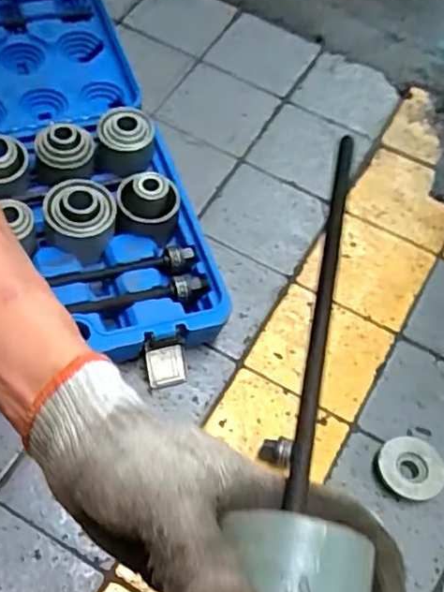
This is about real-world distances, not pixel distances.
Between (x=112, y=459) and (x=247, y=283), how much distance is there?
0.59 m

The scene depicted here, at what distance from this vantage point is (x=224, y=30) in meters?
1.10

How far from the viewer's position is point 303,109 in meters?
1.03

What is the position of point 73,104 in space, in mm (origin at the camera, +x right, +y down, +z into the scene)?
(-226, -269, 897)

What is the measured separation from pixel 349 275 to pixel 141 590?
0.50 meters

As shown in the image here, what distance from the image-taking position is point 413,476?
2.193 feet

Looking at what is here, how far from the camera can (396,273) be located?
0.86m

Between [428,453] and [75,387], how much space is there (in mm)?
537

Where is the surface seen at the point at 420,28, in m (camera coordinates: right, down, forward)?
(0.303, -0.412, 1.170)

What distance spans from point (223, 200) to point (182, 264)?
174 millimetres

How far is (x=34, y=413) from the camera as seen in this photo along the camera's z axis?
0.27 m

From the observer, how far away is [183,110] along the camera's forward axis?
38.29 inches

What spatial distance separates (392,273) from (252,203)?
21.5 centimetres

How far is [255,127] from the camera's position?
38.38 inches

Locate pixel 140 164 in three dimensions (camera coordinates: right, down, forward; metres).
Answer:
(-0.116, -0.164, 0.807)

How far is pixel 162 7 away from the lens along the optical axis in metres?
1.10

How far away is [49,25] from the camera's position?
0.96m

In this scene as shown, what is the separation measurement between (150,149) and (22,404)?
609 millimetres
